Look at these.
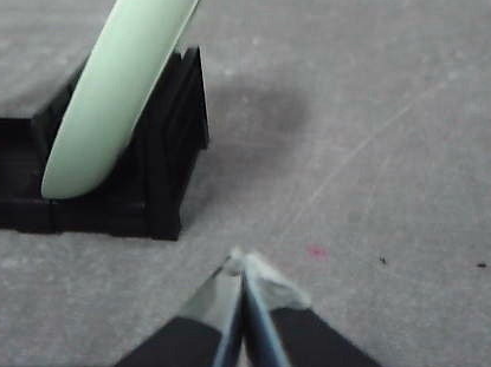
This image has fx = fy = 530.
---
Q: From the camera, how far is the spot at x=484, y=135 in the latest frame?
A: about 39.8 cm
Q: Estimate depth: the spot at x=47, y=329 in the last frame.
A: about 27.3 cm
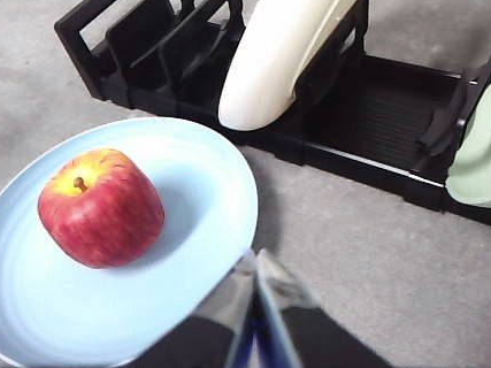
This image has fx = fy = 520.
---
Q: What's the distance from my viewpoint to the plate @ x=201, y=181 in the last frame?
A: about 37.9 cm
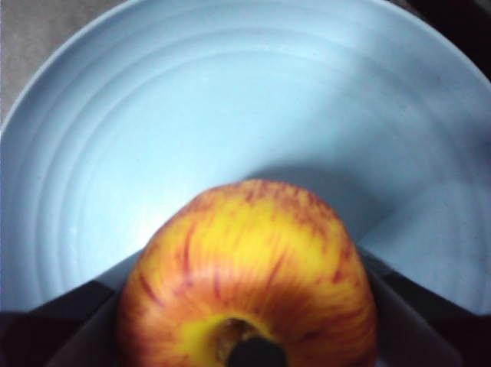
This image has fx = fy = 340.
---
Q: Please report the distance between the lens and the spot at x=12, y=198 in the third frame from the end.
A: about 32.7 cm
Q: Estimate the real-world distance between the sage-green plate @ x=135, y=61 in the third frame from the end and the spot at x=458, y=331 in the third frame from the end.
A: about 19.8 cm
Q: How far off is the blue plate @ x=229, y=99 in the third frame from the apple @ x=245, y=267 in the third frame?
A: about 8.2 cm
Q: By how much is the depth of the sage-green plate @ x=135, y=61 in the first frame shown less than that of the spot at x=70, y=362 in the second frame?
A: 7.2 cm
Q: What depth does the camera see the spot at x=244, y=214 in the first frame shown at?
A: about 33.9 cm
